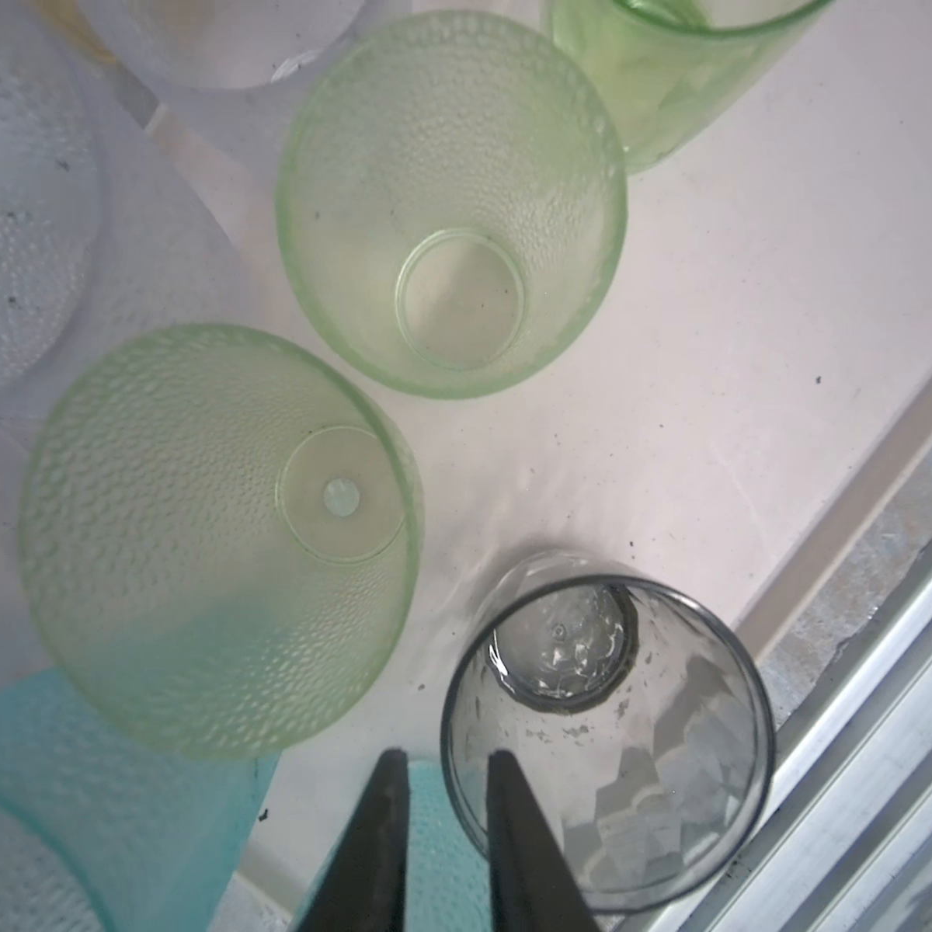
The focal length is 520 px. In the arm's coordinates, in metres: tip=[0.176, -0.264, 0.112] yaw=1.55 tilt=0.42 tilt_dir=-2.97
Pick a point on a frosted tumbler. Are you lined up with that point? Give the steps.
Frosted tumbler: at (10, 820)
Spot straight below the gripper: (471, 607)
Offset right in the picture ~ -0.073 m
Offset up in the picture ~ -0.003 m
Picture right, in the arm's axes = (cos(yaw), sin(yaw)) = (cos(1.55), sin(1.55)) = (0.021, 1.000)
Picture up, in the arm's axes = (-sin(yaw), cos(yaw)) = (-1.000, 0.021)
Move = offset right * picture right + offset up * picture up = -0.073 * (0.021, 1.000) + (-0.003) * (-1.000, 0.021) = (0.001, -0.073) m
Target = tip + move = (0.176, -0.264) + (0.001, -0.073) = (0.177, -0.337) m
Distance to move = sqrt(0.001**2 + (-0.073)**2) = 0.073 m
Lined up (within 0.02 m)? 0.073 >= 0.02, so no
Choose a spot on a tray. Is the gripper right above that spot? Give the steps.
Tray: at (864, 227)
Spot straight below the gripper: (471, 607)
Offset right in the picture ~ 0.133 m
Offset up in the picture ~ 0.125 m
Picture right, in the arm's axes = (cos(yaw), sin(yaw)) = (cos(1.55), sin(1.55)) = (0.021, 1.000)
Picture up, in the arm's axes = (-sin(yaw), cos(yaw)) = (-1.000, 0.021)
Move = offset right * picture right + offset up * picture up = 0.133 * (0.021, 1.000) + 0.125 * (-1.000, 0.021) = (-0.122, 0.136) m
Target = tip + move = (0.176, -0.264) + (-0.122, 0.136) = (0.054, -0.128) m
Distance to move = sqrt((-0.122)**2 + 0.136**2) = 0.183 m
Lined up (within 0.02 m)? 0.183 >= 0.02, so no
